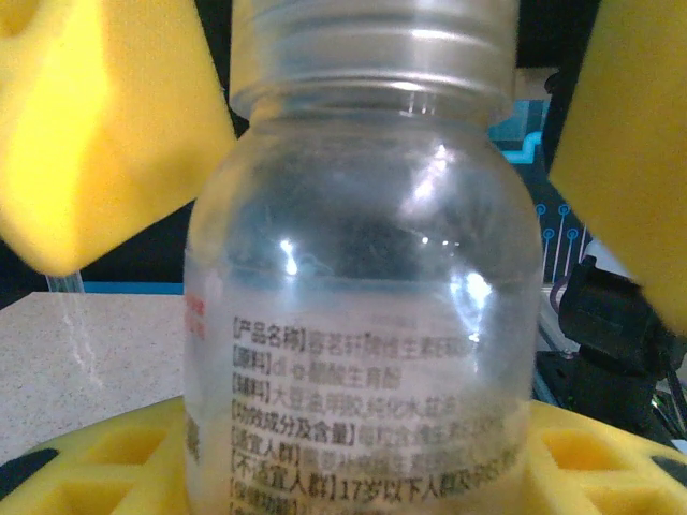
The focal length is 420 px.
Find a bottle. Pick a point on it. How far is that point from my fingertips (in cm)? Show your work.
Where the fingertips would meet: pixel (349, 410), depth ≈ 9.3 cm
Bottle: pixel (363, 279), depth ≈ 4.9 cm
Ahead = object depth − fingertip depth = 4.9 − 9.3 = -4.4 cm
Right of the fingertips ≈ 0.1 cm
Down from the fingertips ≈ -3.2 cm
Distance = √(ahead² + right² + down²) = √((-4.4)² + 0.1² + (-3.2)²) = 5.4 cm
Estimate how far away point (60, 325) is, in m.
0.585
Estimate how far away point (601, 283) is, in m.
0.338
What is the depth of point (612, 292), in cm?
33.3
